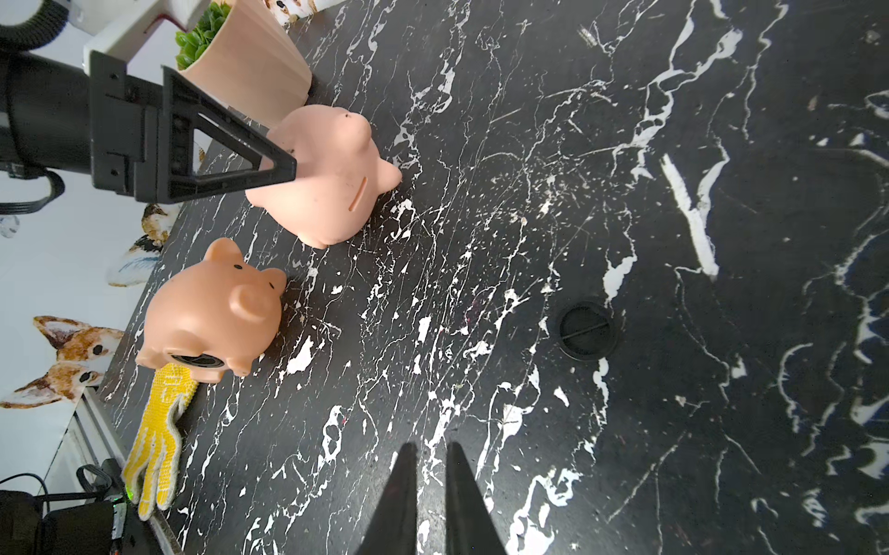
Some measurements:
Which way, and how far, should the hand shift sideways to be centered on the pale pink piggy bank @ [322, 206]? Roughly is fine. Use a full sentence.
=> The side offset from the fingertips to the pale pink piggy bank @ [322, 206] works out to 9 centimetres left.
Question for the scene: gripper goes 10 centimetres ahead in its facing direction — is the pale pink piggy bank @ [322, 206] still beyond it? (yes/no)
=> Yes
